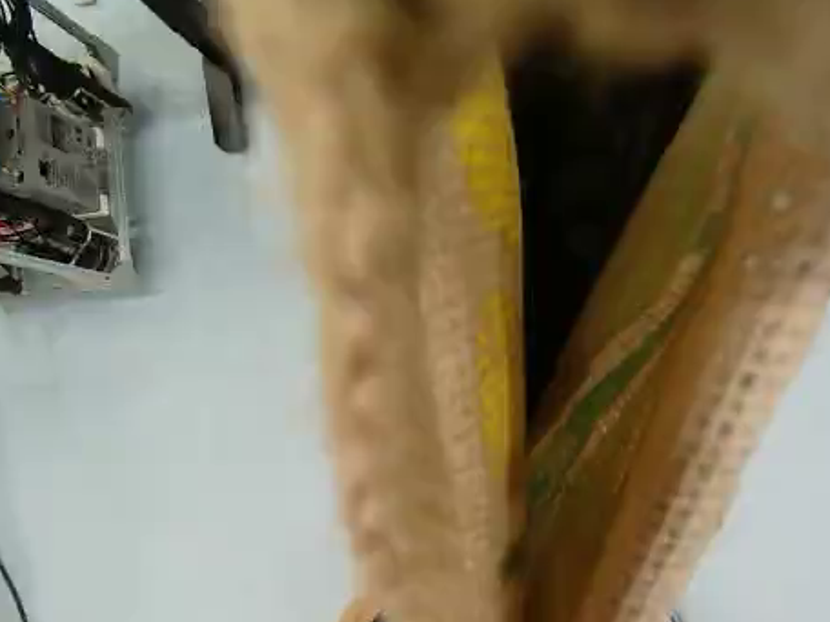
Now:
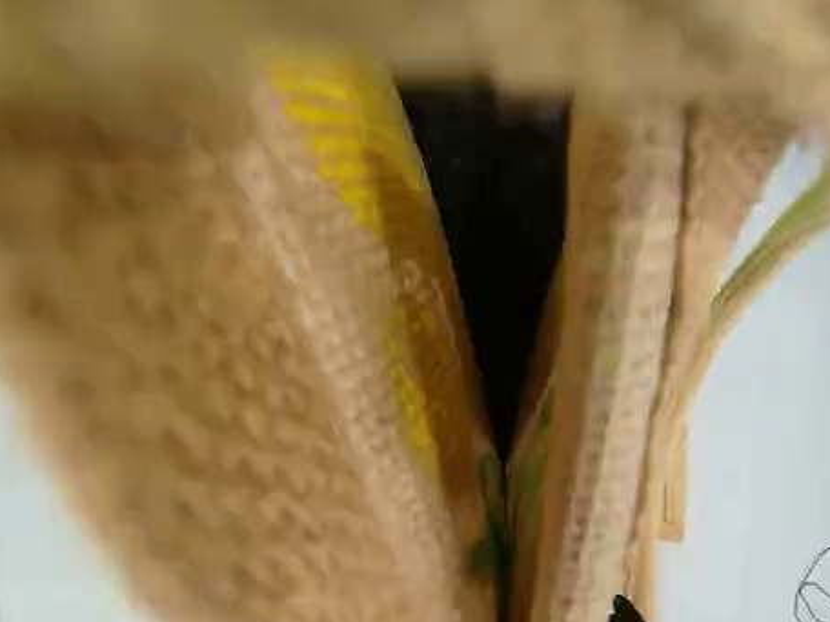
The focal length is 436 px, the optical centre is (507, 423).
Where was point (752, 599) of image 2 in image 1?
out of view
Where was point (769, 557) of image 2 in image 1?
out of view
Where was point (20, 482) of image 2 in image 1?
[82, 565]
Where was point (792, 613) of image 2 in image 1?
out of view
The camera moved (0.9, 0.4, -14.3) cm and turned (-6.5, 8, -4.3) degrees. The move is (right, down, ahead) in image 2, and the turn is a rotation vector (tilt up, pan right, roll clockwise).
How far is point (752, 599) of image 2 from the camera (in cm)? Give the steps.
Match in image 1: out of view, so can't triangulate
Depth ≈ 136.7 cm
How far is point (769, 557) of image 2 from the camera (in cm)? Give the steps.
Match in image 1: out of view, so can't triangulate
Depth ≈ 133.9 cm
